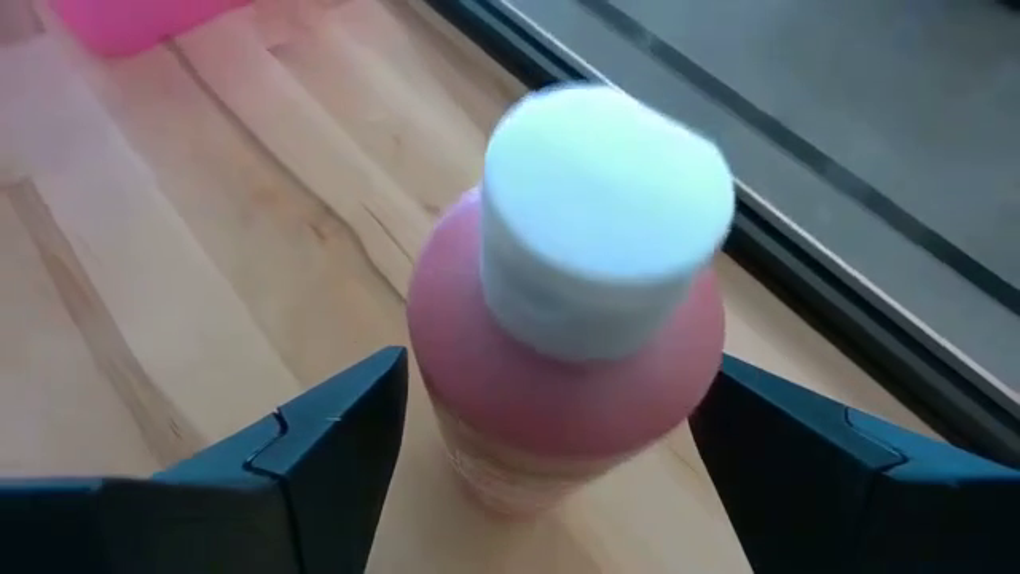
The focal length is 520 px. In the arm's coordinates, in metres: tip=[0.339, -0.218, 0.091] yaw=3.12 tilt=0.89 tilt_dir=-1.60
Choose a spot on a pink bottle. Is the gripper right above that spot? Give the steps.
Pink bottle: at (561, 345)
Where the gripper would land: (557, 370)
Gap right in the picture ≈ -0.005 m
Gap up in the picture ≈ -0.014 m, after correcting for the viewing angle (in raw pixels, the point is above the landing spot)
Picture right, in the arm's axes = (cos(yaw), sin(yaw)) = (cos(3.12), sin(3.12)) = (-1.000, 0.022)
Picture up, in the arm's axes = (-sin(yaw), cos(yaw)) = (-0.022, -1.000)
Move = gap right × picture right + gap up × picture up = -0.005 × (-1.000, 0.022) + (-0.014) × (-0.022, -1.000) = (0.005, 0.014) m
New position = tip + move = (0.339, -0.218) + (0.005, 0.014) = (0.344, -0.204) m
Distance to move = √(0.005² + 0.014²) = 0.015 m
Lined up (within 0.02 m)? 0.015 < 0.02, so yes
